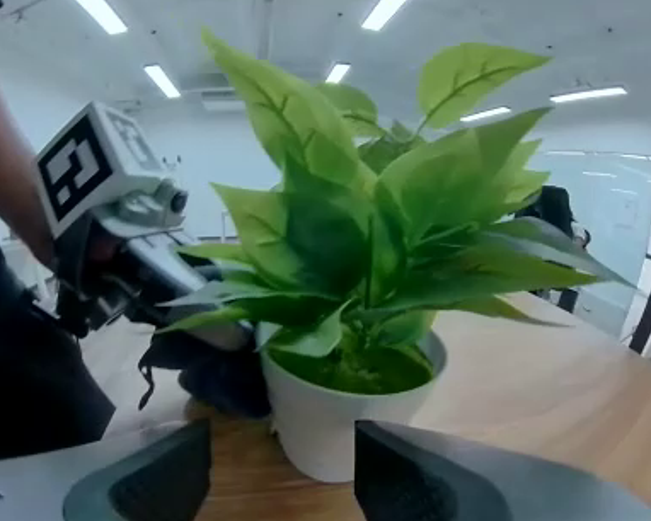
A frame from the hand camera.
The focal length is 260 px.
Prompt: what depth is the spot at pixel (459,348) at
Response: 33.2 cm.

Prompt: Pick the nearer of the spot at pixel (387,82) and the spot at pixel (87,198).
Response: The spot at pixel (87,198).

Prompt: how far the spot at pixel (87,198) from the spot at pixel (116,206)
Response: 2.2 cm.

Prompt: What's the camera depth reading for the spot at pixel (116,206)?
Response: 13.4 cm.

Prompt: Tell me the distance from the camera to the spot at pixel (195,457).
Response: 6.6 cm.

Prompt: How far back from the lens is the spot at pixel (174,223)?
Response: 19.2 cm.

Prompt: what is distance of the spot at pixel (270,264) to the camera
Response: 11.7 cm.

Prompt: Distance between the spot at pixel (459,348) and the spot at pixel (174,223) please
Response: 37.3 cm.

